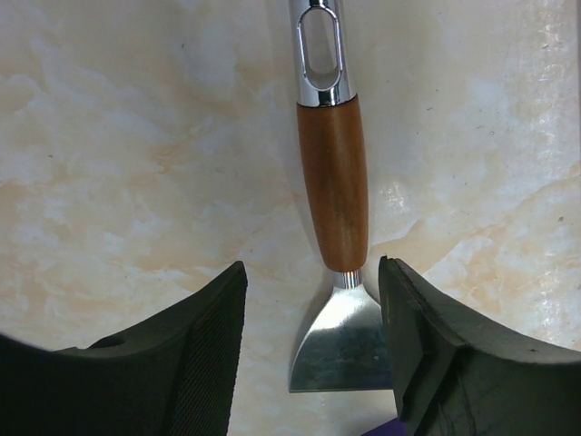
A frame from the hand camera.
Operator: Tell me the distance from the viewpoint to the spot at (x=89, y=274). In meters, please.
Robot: About 0.222m.
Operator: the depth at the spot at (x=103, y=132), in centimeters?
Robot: About 17.8cm.
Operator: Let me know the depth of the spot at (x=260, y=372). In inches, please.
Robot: About 9.7in.
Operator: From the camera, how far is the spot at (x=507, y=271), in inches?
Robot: About 7.4in.
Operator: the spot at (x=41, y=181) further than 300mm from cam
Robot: Nope.
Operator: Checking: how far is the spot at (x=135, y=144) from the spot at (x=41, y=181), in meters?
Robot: About 0.055m.
